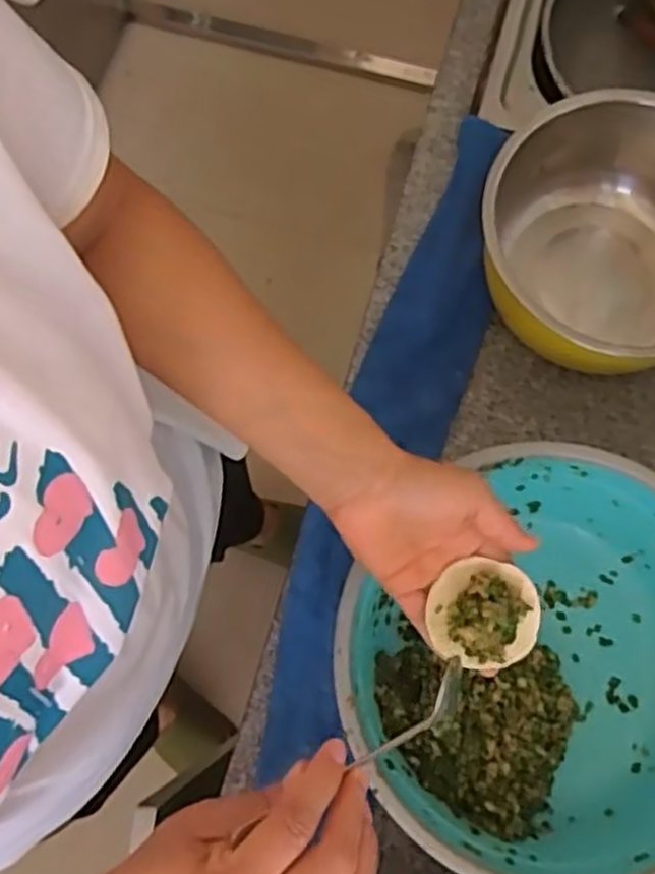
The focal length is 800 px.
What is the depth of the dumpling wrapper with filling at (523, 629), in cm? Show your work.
Edge pixels: (484, 557), (484, 674)
True size ≈ 7.3 cm
Size in pixels = 674 - 557 = 117 px
Distance = focal length × true size / size in pixels = 800 × 7.3 / 117 = 49.9 cm
